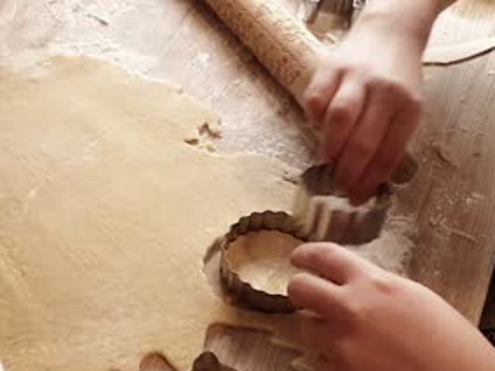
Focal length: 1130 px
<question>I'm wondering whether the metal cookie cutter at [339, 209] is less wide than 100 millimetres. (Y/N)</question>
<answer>Y</answer>
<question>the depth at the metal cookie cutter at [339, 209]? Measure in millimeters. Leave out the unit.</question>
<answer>732</answer>
